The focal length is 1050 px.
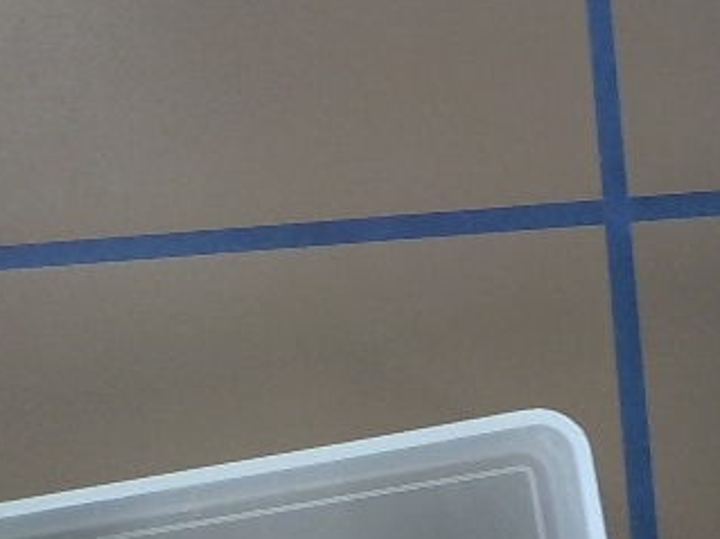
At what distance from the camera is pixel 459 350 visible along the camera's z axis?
40.1 centimetres

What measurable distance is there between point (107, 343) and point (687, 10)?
26.6 cm

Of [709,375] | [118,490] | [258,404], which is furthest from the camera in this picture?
[258,404]

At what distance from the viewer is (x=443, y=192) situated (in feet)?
1.353

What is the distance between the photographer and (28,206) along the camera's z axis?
0.438 metres

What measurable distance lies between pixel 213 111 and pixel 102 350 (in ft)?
0.347

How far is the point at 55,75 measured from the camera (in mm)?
446

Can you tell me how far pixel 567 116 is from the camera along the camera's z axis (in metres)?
0.410

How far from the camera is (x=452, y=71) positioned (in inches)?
16.56

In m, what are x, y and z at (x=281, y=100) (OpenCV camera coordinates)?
(-0.032, -0.069, 0.429)

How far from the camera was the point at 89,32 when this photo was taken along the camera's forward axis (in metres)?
0.447

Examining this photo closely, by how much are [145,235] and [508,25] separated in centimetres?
16.9

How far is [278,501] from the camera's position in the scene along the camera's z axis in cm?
39.9

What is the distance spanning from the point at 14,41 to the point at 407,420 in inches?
9.09

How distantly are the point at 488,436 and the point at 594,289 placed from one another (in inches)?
4.46

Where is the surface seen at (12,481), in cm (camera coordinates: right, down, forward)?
(-13.5, 8.3, 42.0)

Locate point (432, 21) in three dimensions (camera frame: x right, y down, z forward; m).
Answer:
(0.030, -0.101, 0.426)

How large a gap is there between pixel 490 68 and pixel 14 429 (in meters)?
0.236

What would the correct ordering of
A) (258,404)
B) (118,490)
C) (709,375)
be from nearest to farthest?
(118,490) → (709,375) → (258,404)

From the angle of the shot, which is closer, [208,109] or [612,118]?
[612,118]

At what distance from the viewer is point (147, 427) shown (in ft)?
1.360

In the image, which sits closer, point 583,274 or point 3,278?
point 583,274
